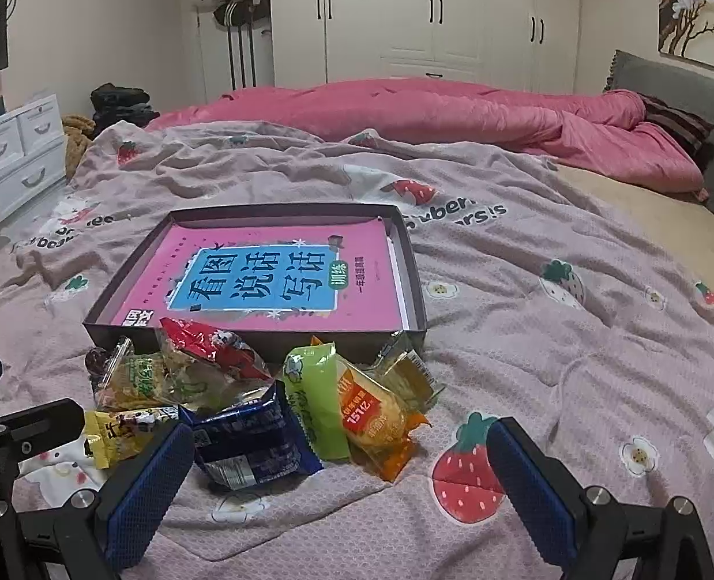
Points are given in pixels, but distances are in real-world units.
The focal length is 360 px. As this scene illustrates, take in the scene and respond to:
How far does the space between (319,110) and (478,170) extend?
408 mm

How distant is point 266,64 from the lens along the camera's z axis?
2.697 meters

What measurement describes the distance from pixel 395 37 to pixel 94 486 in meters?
2.818

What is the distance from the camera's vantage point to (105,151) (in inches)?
24.71

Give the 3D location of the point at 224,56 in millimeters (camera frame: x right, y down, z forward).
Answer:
(-1202, -2230, 2627)

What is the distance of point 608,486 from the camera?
0.165m

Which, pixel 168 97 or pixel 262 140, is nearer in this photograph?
pixel 262 140

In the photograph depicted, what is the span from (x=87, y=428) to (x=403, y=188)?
459mm

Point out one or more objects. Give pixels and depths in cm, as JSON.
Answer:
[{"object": "blue pack", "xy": [255, 441], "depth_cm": 17.6}]

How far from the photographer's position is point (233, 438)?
0.568 feet

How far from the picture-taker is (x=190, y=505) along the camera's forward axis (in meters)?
0.169

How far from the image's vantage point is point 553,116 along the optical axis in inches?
32.90

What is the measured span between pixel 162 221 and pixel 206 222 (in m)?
0.060

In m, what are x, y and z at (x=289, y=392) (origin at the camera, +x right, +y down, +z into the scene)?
(-0.044, 0.067, 0.224)

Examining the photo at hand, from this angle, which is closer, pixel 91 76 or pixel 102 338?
pixel 102 338

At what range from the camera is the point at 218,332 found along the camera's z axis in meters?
0.196

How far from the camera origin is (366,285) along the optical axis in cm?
34.7

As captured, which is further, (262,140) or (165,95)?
(165,95)
